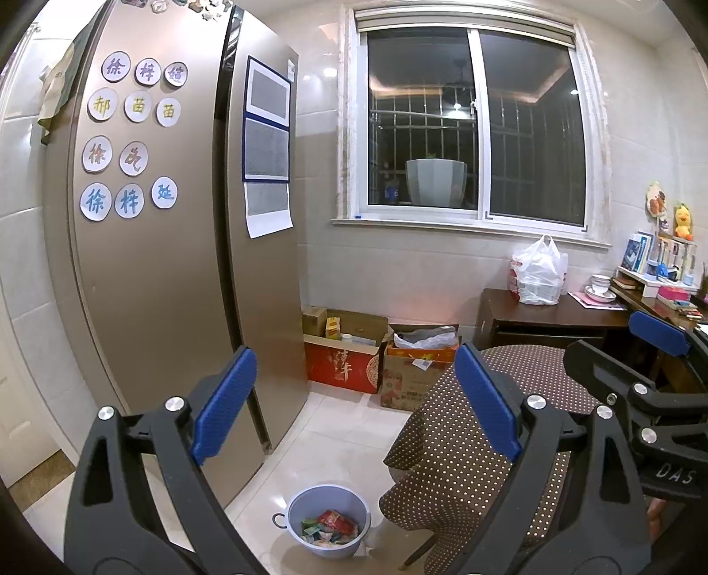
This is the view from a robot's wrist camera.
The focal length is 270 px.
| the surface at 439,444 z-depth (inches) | 14.4 |
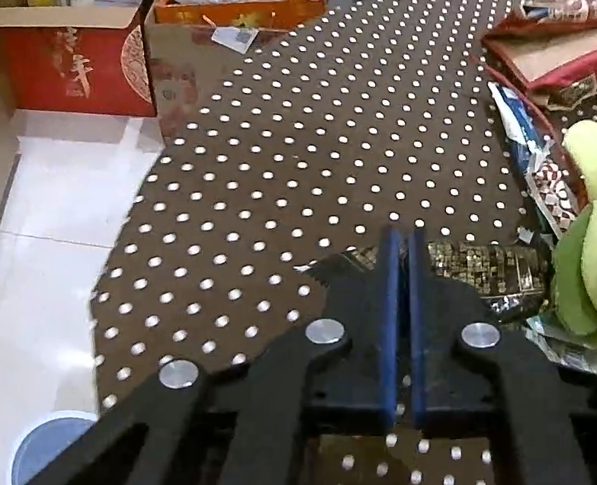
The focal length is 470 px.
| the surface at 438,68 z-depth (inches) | 10.2 |
